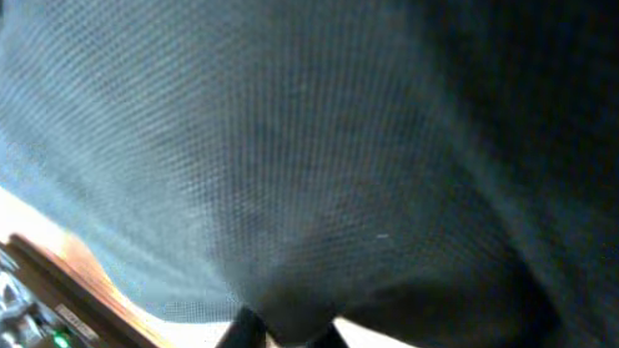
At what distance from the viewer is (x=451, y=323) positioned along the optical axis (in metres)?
0.089

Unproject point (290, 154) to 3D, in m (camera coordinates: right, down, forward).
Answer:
(-0.004, -0.004, 0.076)

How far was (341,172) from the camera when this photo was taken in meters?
0.076

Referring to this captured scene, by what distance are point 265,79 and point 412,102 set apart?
0.025 meters

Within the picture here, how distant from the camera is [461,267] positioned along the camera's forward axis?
0.079 metres

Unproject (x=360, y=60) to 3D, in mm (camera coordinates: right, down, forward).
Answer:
(8, -18, 66)

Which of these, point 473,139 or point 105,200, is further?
point 105,200

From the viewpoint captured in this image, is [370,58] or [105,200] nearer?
[370,58]

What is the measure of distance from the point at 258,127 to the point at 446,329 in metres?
0.060

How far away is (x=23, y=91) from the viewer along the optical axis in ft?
0.298

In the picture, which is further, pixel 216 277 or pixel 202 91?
pixel 216 277

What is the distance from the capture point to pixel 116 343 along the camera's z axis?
280mm

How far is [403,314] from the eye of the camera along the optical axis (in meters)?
0.091

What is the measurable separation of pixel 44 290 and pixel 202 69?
0.328m

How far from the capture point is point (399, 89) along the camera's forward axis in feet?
0.220

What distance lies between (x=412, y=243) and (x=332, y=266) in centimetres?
1.7

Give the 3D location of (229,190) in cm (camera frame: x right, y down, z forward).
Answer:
(-1.6, 0.3, 8.2)

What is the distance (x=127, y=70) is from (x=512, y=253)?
0.265ft

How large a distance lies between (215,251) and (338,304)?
29 mm

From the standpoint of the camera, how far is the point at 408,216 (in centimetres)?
7.6

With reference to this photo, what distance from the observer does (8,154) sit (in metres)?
0.103
